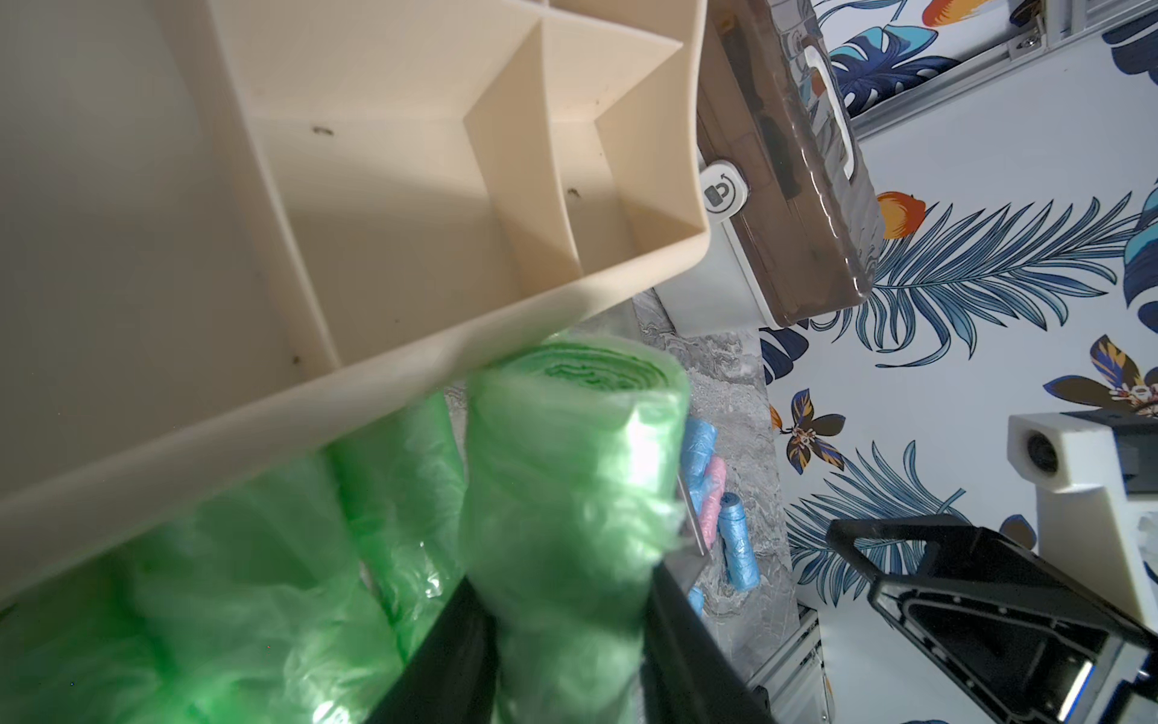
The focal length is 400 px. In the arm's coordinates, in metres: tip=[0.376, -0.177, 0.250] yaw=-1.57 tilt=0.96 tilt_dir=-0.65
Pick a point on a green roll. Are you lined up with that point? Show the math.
Green roll: pixel (408, 526)
Going straight down, the gripper lands at: (554, 566)
Error right in the picture ≈ -0.023 m
Error up in the picture ≈ 0.006 m
Picture right, in the arm's axes = (cos(yaw), sin(yaw)) = (cos(-1.57), sin(-1.57)) = (0.001, -1.000)
Picture up, in the arm's axes = (-sin(yaw), cos(yaw)) = (1.000, 0.001)
Move = error right · picture right + error up · picture up = -0.023 · (0.001, -1.000) + 0.006 · (1.000, 0.001) = (0.006, 0.023) m
Goal = tip + move = (0.376, -0.177) + (0.006, 0.023) = (0.382, -0.154) m
Length of the move = √(0.006² + 0.023²) = 0.024 m
Lined up (within 0.02 m)? 0.024 ≥ 0.02, so no
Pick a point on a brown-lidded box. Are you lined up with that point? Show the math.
Brown-lidded box: pixel (769, 119)
Going straight down, the gripper lands at: (554, 566)
Error right in the picture ≈ 0.262 m
Error up in the picture ≈ 0.290 m
Picture right, in the arm's axes = (cos(yaw), sin(yaw)) = (cos(-1.57), sin(-1.57)) = (0.001, -1.000)
Picture up, in the arm's axes = (-sin(yaw), cos(yaw)) = (1.000, 0.001)
Move = error right · picture right + error up · picture up = 0.262 · (0.001, -1.000) + 0.290 · (1.000, 0.001) = (0.290, -0.262) m
Goal = tip + move = (0.376, -0.177) + (0.290, -0.262) = (0.666, -0.439) m
Length of the move = √(0.290² + (-0.262)²) = 0.391 m
Lined up (within 0.02 m)? 0.391 ≥ 0.02, so no
